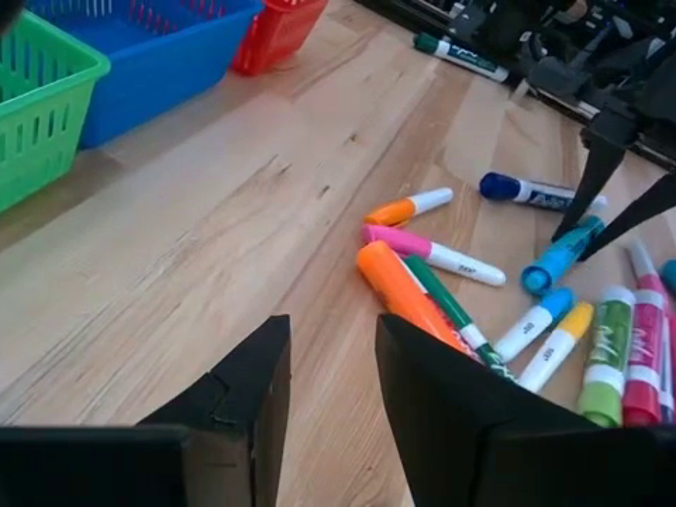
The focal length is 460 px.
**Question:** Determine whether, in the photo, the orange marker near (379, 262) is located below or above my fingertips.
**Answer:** above

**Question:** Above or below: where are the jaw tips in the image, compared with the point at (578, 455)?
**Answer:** above

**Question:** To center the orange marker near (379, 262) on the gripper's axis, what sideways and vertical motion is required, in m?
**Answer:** 0.030 meters to the right, then 0.023 meters down

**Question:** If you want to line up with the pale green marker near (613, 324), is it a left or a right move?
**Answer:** right

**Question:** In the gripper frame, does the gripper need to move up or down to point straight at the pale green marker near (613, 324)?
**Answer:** down

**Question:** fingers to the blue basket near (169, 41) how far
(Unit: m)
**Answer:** ~0.175 meters

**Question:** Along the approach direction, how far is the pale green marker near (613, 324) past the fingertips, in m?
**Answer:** ~0.127 meters

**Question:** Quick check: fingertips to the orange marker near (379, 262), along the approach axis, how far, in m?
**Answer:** ~0.111 meters

